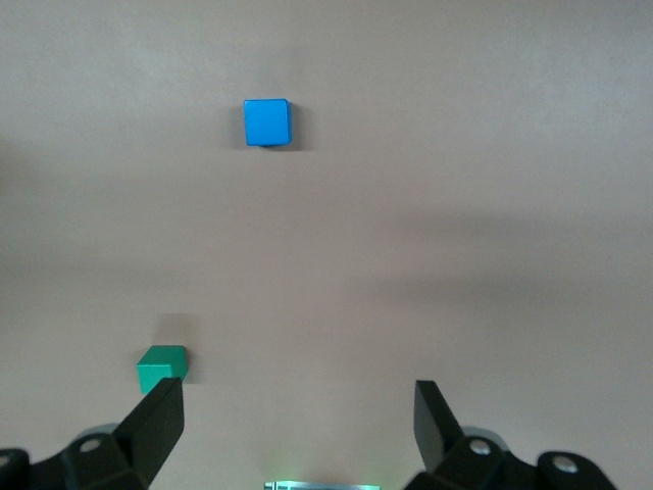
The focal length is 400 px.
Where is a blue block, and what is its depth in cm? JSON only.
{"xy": [268, 121], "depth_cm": 44.4}
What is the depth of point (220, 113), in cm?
48.6
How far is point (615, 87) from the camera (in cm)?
47.8
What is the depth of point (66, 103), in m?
0.482
